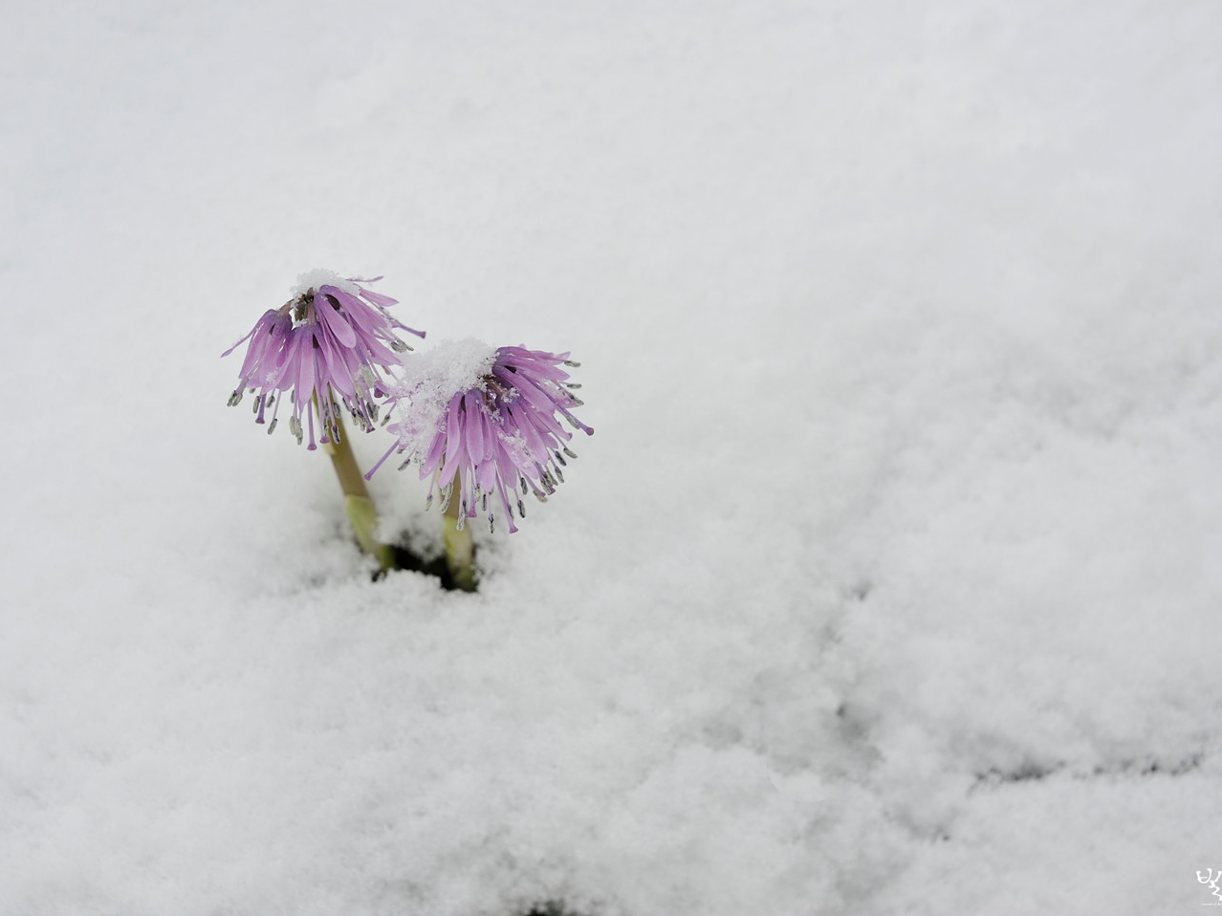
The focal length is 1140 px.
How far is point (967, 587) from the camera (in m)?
0.244
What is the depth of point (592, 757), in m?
0.229
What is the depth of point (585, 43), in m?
0.310
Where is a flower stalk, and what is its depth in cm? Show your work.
Position in the image: (355, 493)
Endpoints: (316, 397), (384, 570)
Size in pixels = √((384 − 316)² + (570 − 397)²) = 186 px
Physical size ≈ 3.7 cm
Depth = focal length × physical size / size in pixels = 1140 × 3.7 / 186 = 22.7 cm
